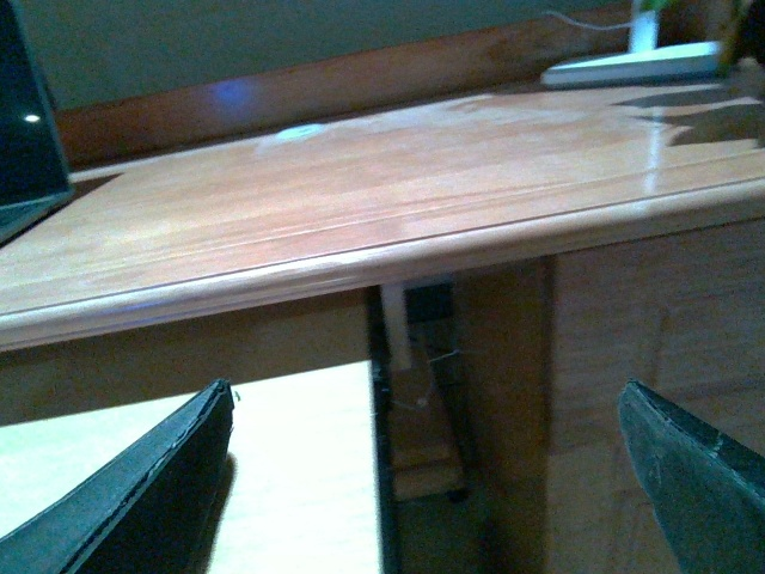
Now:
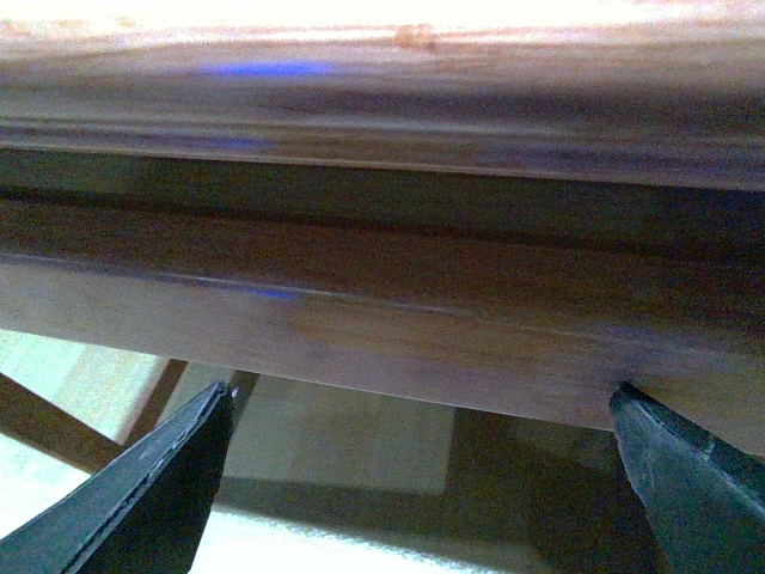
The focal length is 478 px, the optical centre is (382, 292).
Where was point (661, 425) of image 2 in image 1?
on the gripper
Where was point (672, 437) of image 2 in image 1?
on the gripper
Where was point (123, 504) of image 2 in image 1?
on the gripper
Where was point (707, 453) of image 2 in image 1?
on the gripper
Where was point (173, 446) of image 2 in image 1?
on the gripper
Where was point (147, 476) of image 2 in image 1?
on the gripper
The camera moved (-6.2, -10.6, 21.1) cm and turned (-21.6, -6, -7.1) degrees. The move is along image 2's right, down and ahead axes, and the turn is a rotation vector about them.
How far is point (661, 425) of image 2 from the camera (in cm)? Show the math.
Same point in image 1: it moves with the camera, so can't triangulate
Estimated depth ≈ 8.5 cm
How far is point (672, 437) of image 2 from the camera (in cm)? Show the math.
Same point in image 1: it moves with the camera, so can't triangulate
Estimated depth ≈ 8.2 cm
